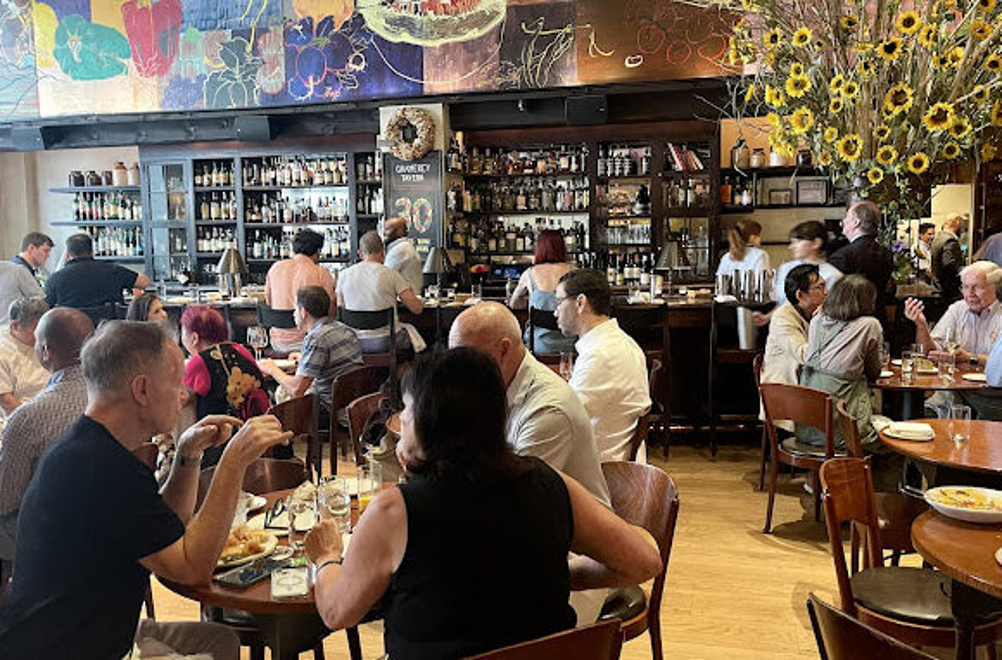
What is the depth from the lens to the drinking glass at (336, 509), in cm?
257.2
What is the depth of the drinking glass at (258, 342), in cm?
568.8
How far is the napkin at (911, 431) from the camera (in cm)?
372.1
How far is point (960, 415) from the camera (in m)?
3.85
